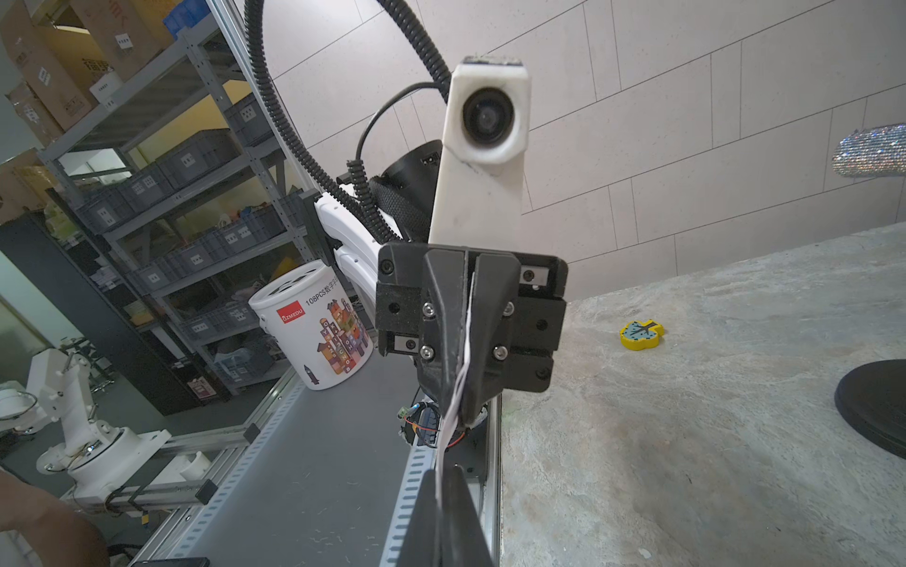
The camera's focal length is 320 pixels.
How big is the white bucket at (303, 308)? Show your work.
Physical span ≈ 26.9 cm
Opposite edges: (284, 275), (342, 380)
Apparent span = √((342 - 284)² + (380 - 275)²) = 120 px
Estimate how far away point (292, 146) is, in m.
0.195
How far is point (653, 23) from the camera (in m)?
0.470
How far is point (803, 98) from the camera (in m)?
0.471
